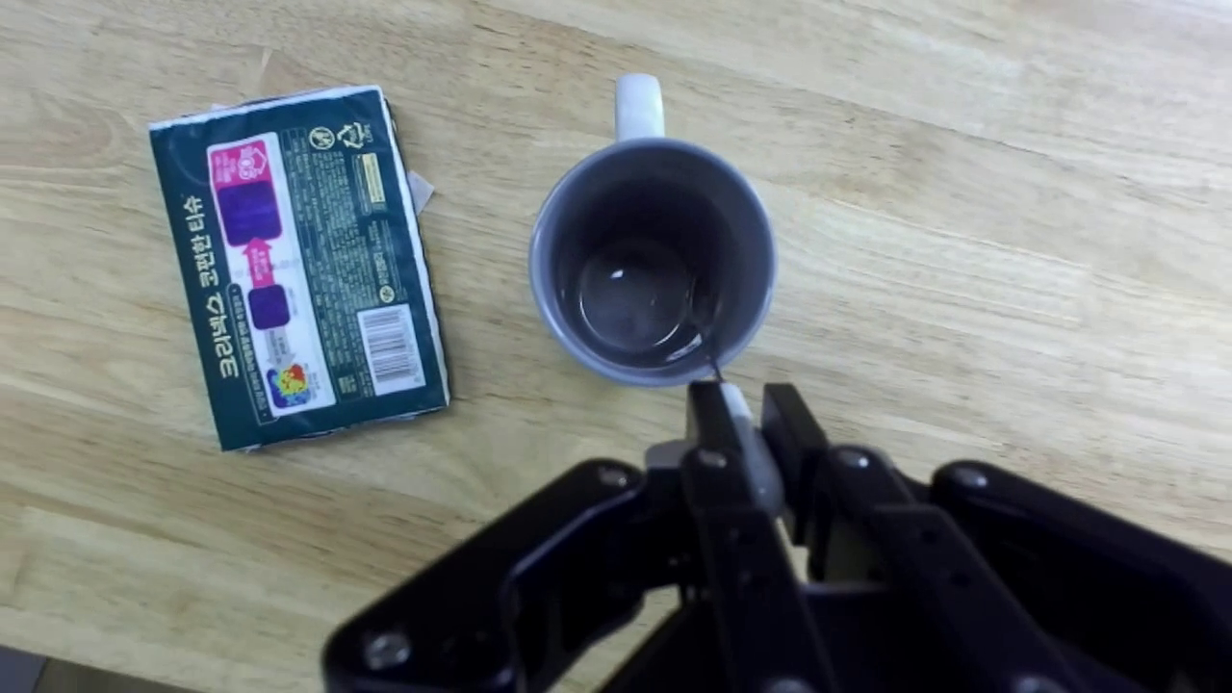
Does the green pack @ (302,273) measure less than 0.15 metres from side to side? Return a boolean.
True

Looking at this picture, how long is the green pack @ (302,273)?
Along its longest axis, the green pack @ (302,273) measures 6.3 inches.

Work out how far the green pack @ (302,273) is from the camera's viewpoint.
The green pack @ (302,273) is at a depth of 13.0 inches.

